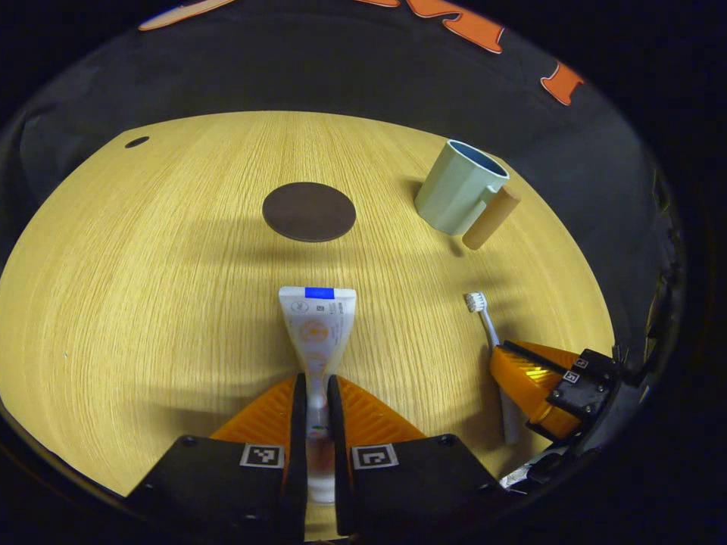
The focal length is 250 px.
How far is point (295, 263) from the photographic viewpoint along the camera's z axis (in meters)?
0.20

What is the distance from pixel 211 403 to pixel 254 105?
1.932ft

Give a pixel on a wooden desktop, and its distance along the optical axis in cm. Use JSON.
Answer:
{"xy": [135, 303], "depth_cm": 13.1}

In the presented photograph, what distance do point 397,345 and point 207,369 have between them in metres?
0.14

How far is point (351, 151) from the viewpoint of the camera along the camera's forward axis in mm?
344

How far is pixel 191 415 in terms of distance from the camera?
10.4cm

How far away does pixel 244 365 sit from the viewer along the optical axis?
0.455 feet

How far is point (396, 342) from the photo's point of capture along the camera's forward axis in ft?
0.60

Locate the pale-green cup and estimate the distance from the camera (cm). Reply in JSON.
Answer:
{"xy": [457, 189], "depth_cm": 22.9}

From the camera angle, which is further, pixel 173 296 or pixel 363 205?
pixel 363 205

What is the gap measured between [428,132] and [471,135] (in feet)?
0.47

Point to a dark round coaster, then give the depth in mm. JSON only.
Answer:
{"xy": [309, 213], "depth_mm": 235}

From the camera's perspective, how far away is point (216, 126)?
12.30 inches

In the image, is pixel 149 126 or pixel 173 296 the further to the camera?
pixel 149 126

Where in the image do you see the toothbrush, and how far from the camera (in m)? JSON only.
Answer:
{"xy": [483, 318], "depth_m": 0.220}

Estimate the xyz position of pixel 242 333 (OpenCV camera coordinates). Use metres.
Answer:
(-0.085, 0.050, 0.152)

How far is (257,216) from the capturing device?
216 millimetres

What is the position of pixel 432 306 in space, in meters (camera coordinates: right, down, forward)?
(0.065, 0.034, 0.216)

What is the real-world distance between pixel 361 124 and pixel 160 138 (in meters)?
0.41

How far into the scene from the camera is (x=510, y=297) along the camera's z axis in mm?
259

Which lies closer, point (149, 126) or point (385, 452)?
point (385, 452)

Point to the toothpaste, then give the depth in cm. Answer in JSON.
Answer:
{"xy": [316, 325], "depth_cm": 13.8}
